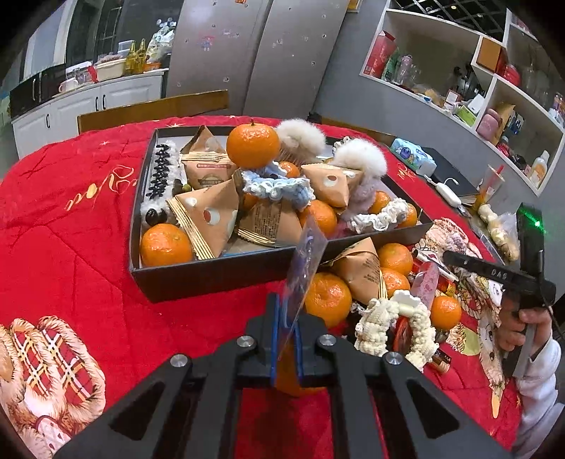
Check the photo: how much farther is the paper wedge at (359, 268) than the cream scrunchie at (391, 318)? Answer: 2.0cm
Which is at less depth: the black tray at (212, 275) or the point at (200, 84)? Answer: the black tray at (212, 275)
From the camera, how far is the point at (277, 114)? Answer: 114.4cm
